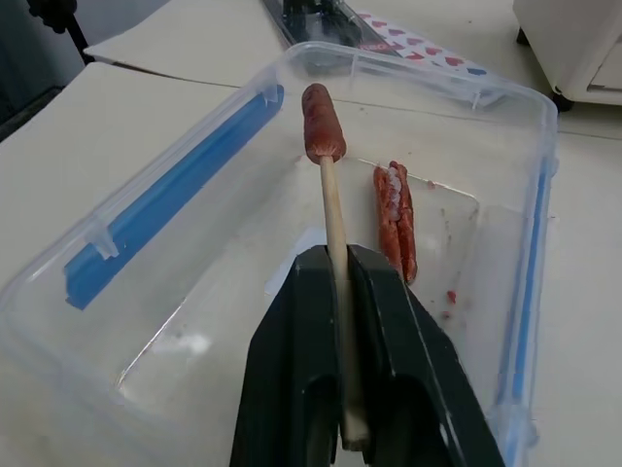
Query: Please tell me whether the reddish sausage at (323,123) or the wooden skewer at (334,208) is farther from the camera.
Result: The reddish sausage is farther.
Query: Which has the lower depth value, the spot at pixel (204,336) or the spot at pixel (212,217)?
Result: The spot at pixel (204,336) is in front.
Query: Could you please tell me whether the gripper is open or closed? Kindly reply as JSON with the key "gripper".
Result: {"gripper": "closed"}
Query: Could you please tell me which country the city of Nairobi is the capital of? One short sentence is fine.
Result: Nairobi is the capital of Kenya.
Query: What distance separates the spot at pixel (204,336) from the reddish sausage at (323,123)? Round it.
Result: They're about 11 cm apart.
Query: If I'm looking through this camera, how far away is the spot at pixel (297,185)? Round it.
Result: Roughly 22 cm.
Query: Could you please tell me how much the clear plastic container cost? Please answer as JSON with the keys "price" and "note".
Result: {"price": null, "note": "I'm sorry, the price can't be told from the photo."}
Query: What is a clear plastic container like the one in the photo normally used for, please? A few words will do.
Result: Storing and carrying things.
